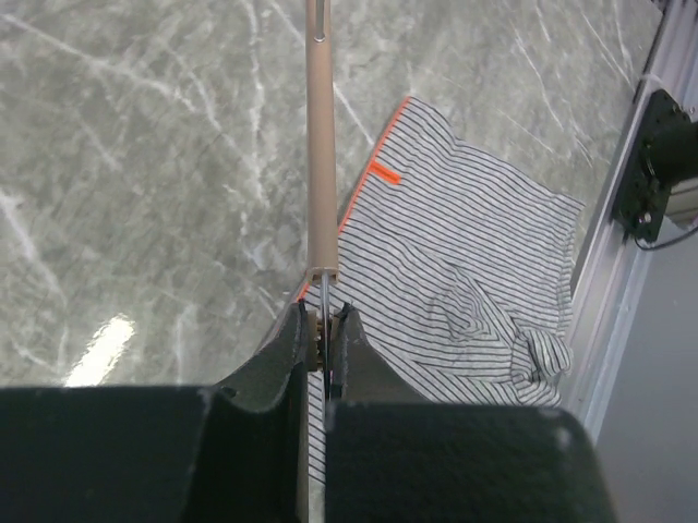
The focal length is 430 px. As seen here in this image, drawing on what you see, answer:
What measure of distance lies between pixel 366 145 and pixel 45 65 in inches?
9.44

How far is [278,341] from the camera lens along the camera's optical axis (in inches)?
4.21

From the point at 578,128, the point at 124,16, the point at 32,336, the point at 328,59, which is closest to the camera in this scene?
the point at 328,59

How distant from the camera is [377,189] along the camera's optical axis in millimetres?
366

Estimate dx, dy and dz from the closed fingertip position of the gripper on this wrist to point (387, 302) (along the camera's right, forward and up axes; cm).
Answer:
(3.9, 20.7, -1.4)

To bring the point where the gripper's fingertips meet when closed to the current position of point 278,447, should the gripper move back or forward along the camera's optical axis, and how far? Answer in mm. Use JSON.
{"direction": "back", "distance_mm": 99}

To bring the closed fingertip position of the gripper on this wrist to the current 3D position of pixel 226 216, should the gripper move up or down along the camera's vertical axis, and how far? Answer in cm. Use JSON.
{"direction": "up", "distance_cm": 5.4}

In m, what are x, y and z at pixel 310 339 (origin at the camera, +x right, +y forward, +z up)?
(-0.010, 0.112, -0.020)

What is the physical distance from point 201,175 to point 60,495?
0.311 metres

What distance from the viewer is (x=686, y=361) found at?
49.8 cm

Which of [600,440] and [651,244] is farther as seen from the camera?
[651,244]

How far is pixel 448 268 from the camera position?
38.4 centimetres

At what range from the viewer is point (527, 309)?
1.355 feet

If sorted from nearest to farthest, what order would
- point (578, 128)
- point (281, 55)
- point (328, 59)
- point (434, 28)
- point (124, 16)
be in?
point (328, 59)
point (124, 16)
point (281, 55)
point (434, 28)
point (578, 128)

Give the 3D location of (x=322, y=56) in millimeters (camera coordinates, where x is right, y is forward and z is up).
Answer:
(-10, 163, 80)

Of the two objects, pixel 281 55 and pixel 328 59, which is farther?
pixel 281 55

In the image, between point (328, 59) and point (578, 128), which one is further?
point (578, 128)

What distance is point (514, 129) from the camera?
441 millimetres

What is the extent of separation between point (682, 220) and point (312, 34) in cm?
56.2

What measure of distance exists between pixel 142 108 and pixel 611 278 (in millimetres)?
486

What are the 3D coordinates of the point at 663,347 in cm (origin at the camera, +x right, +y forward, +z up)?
(36.3, 48.5, -9.5)

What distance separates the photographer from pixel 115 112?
0.299 meters

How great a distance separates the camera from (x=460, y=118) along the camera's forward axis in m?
0.416

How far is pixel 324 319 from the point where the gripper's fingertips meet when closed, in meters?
0.021

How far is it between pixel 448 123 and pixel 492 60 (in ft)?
0.341

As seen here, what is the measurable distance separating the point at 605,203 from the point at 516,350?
217mm

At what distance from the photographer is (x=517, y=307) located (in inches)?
16.10
